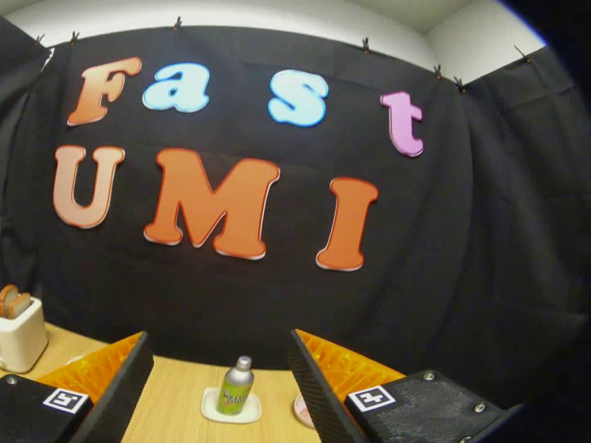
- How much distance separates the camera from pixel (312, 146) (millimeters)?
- Maybe 772 mm.
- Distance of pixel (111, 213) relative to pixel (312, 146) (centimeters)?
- Best guess: 64.9 cm.
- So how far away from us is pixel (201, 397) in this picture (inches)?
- Pixel (201, 397) sits about 18.7 in away.
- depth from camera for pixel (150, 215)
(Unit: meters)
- Approximately 0.690 m.
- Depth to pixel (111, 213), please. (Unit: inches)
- It's roughly 26.3 in from the lens.
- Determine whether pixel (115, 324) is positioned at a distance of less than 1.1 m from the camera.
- Yes
